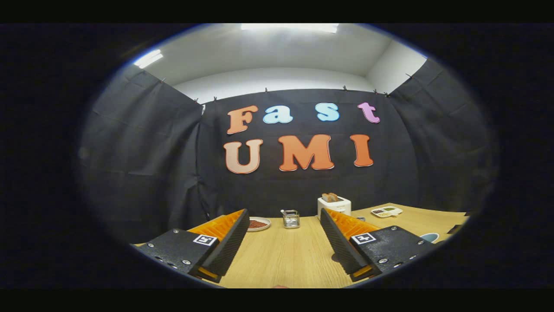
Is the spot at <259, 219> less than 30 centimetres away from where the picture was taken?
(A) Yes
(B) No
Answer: B
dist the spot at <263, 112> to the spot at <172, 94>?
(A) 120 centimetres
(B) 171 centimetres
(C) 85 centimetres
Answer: C
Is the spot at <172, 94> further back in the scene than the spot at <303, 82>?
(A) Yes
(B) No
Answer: B
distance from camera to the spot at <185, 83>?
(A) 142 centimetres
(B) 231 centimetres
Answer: A
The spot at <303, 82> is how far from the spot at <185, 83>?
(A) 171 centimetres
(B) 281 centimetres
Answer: A
